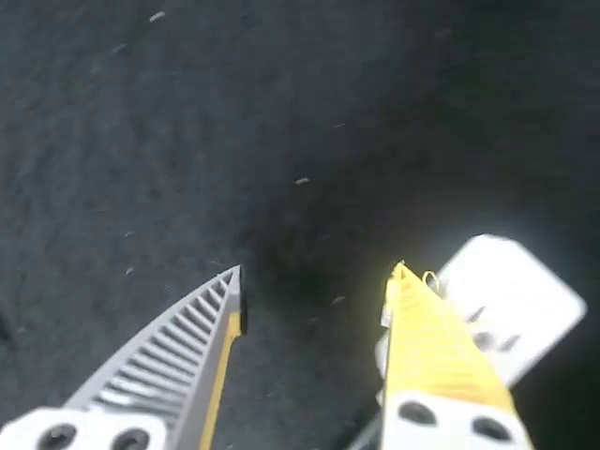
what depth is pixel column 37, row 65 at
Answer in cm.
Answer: Looks like 15.2 cm.
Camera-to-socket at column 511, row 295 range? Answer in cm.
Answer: Roughly 11.3 cm from the viewpoint.
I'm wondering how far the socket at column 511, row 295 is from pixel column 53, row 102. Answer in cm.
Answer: It comes to 15.9 cm.
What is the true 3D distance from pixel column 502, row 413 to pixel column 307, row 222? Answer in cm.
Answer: Best guess: 8.2 cm.
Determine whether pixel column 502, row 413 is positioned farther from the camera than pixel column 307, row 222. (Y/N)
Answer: N
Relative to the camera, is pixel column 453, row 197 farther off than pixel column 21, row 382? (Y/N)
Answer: N
